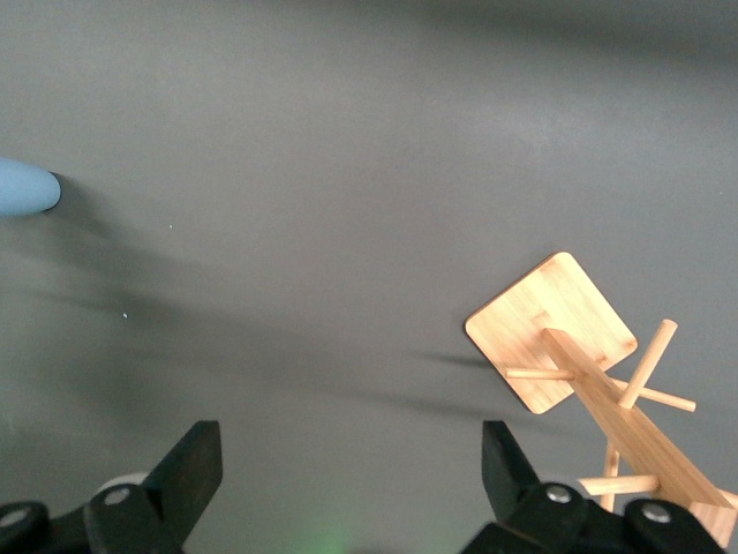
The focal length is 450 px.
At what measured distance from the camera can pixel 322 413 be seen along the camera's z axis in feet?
2.080

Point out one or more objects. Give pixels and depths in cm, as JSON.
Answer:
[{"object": "cup", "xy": [22, 188], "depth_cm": 55.1}]

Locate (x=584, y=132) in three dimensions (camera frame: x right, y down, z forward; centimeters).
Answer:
(25.6, -17.7, 53.6)

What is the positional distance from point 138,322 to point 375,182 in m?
0.395

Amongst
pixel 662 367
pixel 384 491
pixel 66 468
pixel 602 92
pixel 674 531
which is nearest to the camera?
pixel 674 531

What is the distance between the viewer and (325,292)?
604 millimetres

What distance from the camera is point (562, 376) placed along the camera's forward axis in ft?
1.441

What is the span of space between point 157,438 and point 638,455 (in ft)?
2.096

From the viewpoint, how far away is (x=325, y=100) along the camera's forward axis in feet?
1.848

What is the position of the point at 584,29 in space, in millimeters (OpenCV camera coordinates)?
(248, -292, 519)

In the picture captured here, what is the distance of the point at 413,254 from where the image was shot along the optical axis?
58.3cm

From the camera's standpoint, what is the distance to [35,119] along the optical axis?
2.000ft

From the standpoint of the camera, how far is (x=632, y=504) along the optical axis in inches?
4.14

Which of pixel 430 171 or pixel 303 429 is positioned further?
pixel 303 429

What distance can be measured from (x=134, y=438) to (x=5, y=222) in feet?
1.205

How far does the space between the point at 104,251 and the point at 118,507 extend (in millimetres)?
627

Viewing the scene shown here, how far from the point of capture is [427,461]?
628mm

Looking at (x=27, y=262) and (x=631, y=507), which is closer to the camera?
(x=631, y=507)
